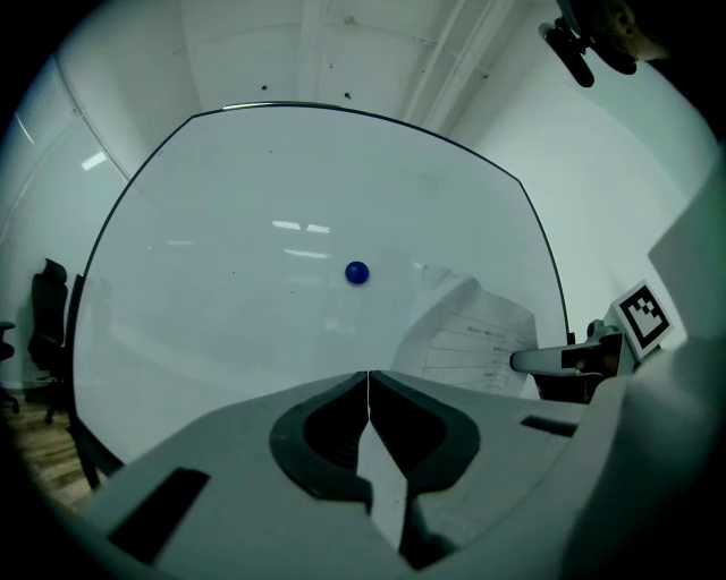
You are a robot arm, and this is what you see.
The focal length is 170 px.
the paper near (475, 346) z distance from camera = 0.216m
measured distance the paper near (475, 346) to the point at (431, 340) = 0.078m
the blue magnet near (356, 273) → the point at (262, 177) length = 0.231m
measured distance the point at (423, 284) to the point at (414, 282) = 0.014m
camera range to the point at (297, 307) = 0.186m
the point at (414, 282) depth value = 0.225m
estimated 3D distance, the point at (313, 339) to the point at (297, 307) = 0.040m
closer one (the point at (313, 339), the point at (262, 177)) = the point at (313, 339)
